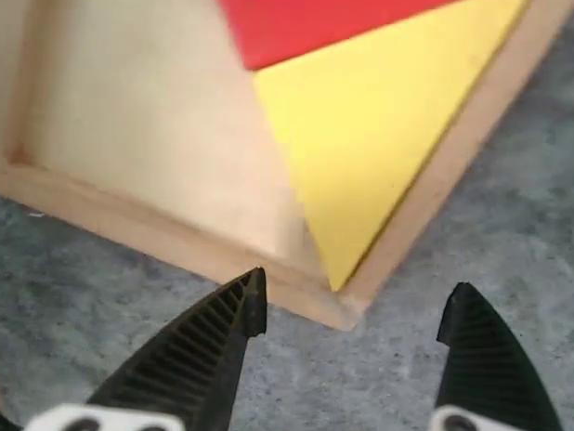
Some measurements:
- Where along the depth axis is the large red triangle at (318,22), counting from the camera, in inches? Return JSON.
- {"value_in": 4.4}
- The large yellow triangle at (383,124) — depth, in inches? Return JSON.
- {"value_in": 4.8}
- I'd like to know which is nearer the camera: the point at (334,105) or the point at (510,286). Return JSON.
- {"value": "point at (334,105)"}
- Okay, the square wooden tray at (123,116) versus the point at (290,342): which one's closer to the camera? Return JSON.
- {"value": "square wooden tray at (123,116)"}
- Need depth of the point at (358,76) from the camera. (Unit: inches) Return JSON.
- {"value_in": 4.6}
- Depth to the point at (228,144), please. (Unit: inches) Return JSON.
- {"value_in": 5.3}
